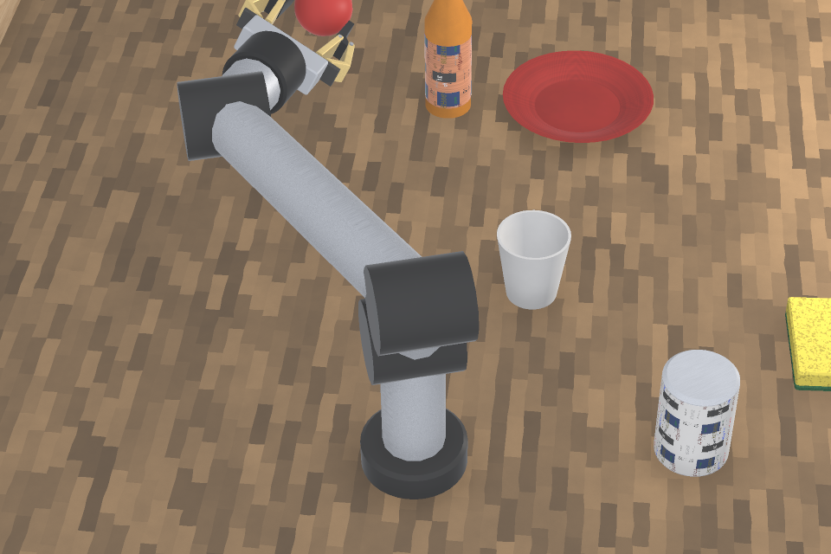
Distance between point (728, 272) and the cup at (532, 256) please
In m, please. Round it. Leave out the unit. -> 0.2
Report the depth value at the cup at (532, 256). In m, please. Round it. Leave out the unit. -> 2.0
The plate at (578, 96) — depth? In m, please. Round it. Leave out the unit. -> 2.2
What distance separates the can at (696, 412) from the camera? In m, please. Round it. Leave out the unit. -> 1.7
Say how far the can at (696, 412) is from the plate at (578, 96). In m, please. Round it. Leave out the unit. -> 0.6
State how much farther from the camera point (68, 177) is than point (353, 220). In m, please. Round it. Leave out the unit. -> 0.5
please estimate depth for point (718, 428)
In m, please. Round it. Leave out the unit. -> 1.7
